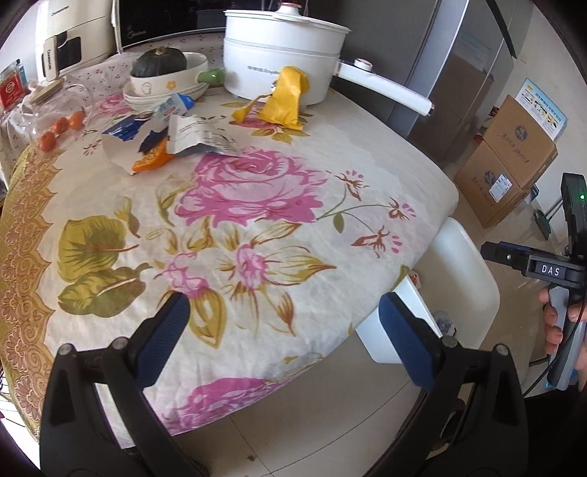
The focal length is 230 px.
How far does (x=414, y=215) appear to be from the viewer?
26.5 cm

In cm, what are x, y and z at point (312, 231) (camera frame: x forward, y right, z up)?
(22.6, 2.8, -0.1)

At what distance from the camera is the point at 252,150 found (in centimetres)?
28.4

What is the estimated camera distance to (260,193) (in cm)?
24.3

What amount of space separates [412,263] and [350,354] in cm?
32.4

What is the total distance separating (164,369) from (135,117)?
29.1cm

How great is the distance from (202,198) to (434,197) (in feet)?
1.10

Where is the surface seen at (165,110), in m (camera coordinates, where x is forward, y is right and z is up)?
(0.240, -0.157, 0.160)

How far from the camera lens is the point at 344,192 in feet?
0.87

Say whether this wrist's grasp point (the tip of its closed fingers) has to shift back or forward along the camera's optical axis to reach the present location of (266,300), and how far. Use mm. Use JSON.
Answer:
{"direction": "forward", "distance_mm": 52}

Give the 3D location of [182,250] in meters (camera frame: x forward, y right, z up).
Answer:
(0.194, -0.093, -0.018)

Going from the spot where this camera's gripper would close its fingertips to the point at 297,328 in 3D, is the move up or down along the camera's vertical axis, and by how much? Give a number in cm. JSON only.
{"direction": "down", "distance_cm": 4.4}

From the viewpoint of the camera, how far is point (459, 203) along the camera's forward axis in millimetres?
826

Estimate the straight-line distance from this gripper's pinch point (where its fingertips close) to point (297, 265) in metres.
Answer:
0.07

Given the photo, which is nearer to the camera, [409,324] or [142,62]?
[409,324]

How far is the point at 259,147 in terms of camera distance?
0.29 meters

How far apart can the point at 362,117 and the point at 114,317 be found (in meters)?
0.51

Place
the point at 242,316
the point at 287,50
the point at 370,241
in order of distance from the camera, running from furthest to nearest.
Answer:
1. the point at 287,50
2. the point at 370,241
3. the point at 242,316

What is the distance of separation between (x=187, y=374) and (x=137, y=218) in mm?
162

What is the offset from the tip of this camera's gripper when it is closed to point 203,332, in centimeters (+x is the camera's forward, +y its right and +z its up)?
(2.8, -6.4, -4.6)

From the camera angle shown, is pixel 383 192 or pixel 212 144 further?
pixel 383 192

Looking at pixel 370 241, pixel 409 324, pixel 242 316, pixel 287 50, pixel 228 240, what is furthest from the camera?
pixel 287 50

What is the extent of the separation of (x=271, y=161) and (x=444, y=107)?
0.56 m

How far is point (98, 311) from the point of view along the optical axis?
0.14m

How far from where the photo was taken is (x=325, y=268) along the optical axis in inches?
8.07

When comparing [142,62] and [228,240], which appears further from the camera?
[142,62]

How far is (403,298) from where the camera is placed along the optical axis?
0.28 meters
